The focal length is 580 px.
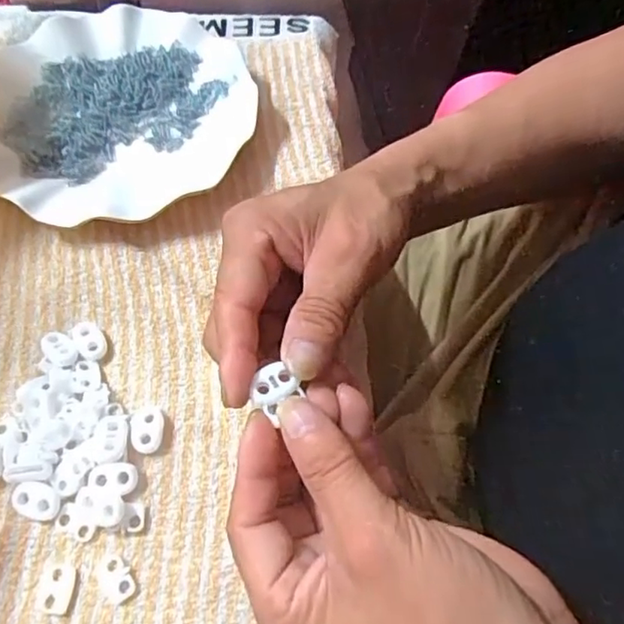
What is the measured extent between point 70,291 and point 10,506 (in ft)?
0.37

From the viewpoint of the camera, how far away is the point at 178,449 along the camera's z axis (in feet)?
0.92

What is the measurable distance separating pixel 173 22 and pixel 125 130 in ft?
0.32

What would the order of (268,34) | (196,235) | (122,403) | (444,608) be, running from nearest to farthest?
(444,608)
(122,403)
(196,235)
(268,34)

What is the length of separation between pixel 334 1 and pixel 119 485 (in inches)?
72.95

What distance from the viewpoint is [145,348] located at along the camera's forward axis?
0.985ft

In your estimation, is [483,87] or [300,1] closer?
[483,87]

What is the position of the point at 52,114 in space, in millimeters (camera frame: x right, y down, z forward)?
(-172, -131, 354)

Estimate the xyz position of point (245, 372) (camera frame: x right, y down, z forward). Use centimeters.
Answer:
(-2.8, 2.4, 23.9)

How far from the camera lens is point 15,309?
0.30 m

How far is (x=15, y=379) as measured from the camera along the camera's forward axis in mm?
284

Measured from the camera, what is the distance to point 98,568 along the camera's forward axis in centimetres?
25.3

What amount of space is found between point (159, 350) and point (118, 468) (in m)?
0.06

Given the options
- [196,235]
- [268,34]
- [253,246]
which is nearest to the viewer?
[253,246]

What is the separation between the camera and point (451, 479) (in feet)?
1.16

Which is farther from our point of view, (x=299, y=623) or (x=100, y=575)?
(x=100, y=575)

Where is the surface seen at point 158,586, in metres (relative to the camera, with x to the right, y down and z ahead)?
(-0.067, 0.118, 0.254)

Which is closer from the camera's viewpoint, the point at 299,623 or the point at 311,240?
the point at 299,623

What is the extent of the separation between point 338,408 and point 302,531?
53 mm

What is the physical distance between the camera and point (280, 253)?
0.26 meters

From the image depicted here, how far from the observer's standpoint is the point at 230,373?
0.24 meters

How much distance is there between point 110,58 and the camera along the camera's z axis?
38.5 cm

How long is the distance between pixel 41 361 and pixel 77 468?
61 millimetres
